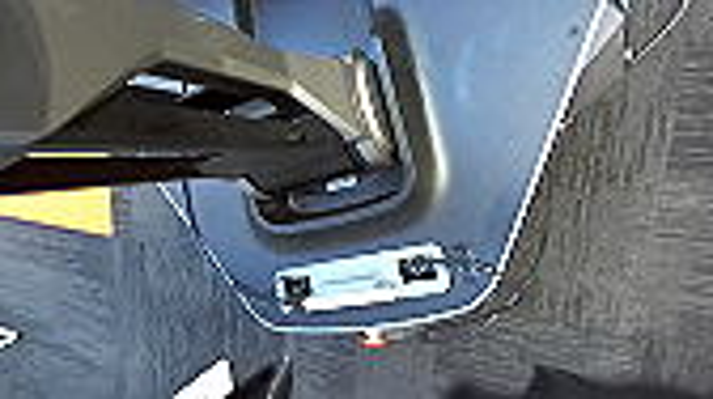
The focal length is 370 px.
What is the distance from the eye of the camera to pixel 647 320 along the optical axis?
0.575 meters

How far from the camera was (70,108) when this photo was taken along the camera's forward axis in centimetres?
13.4

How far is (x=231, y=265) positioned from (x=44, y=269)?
1085mm

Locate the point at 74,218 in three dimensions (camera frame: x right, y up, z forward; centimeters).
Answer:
(-80.0, -4.7, 108.3)

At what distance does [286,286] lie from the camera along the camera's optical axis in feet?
1.549

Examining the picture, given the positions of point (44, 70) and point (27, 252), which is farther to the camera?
point (27, 252)

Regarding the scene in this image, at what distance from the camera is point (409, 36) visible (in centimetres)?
40.9

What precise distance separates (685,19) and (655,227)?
0.300m

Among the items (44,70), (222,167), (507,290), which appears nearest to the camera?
(44,70)

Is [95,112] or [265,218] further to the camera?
[265,218]

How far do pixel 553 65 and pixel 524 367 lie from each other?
1.737 feet

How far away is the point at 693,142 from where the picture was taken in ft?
1.747

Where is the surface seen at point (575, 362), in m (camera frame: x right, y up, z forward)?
(0.385, -0.270, 0.621)

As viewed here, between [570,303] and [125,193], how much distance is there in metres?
1.092

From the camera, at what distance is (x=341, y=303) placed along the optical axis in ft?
1.365

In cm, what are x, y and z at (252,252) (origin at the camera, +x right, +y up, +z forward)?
(-12.7, -6.7, 50.0)

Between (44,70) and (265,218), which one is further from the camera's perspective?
(265,218)

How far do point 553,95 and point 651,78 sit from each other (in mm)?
324

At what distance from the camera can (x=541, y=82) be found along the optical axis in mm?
360

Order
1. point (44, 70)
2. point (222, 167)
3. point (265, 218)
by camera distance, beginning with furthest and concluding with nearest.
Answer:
point (265, 218) → point (222, 167) → point (44, 70)

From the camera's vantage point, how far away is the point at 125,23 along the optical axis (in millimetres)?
162

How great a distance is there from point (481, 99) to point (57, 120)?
0.358 m

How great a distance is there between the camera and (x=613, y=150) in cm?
57.5
